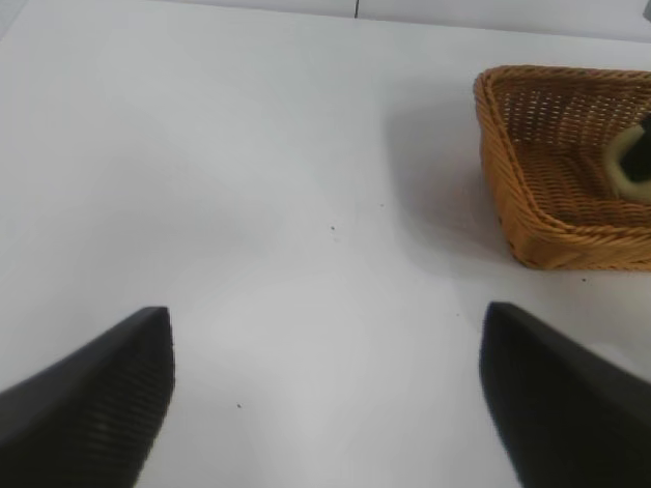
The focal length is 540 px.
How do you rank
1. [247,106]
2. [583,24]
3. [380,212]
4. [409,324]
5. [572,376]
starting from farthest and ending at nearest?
[583,24], [247,106], [380,212], [409,324], [572,376]

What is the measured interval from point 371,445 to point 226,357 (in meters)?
0.115

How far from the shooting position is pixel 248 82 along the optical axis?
57.1 cm

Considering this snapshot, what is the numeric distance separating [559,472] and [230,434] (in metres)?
0.289

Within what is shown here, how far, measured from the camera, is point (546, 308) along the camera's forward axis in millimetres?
425

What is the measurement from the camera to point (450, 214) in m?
0.480

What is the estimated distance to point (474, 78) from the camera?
607 mm

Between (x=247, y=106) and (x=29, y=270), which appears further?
(x=247, y=106)

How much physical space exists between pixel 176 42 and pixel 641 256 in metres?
0.509

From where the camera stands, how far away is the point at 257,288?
0.418m

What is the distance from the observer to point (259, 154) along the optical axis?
508mm

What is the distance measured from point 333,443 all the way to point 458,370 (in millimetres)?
106

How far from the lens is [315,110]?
21.76 inches

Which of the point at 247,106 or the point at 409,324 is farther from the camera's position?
the point at 247,106

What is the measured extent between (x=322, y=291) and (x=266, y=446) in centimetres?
12.3

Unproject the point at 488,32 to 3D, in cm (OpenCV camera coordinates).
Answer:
(20.5, -26.6, 66.6)

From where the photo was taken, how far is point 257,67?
23.10 inches

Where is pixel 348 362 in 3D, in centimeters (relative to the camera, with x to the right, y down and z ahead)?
(1.7, 8.4, 38.5)

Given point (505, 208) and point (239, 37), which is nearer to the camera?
point (505, 208)

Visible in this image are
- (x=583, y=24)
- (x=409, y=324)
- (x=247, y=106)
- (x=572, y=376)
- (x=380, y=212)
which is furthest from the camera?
(x=583, y=24)

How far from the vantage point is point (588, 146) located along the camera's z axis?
52.1 centimetres

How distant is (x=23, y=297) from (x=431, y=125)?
399mm

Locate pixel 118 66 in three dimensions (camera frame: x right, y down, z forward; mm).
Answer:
(-219, -188, 569)
